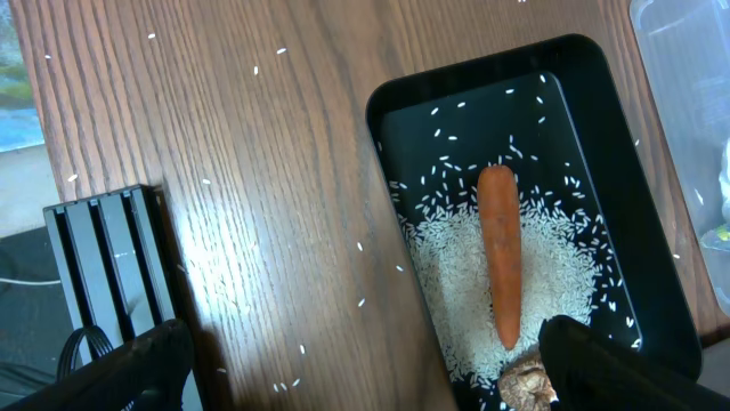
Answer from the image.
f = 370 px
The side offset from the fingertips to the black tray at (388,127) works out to 1.6 cm to the right.
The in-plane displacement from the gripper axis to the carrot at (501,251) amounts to 9.7 cm to the right and 7.4 cm down.
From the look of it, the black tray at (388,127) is 28.0 cm from the camera.
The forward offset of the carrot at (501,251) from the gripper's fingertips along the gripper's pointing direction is 15.4 cm.
